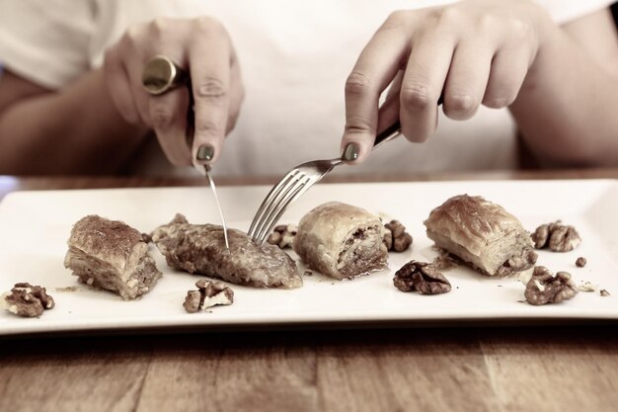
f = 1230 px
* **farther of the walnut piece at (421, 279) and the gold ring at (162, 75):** the gold ring
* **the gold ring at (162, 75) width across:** 2.1 cm
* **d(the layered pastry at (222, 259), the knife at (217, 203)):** 7.1 cm
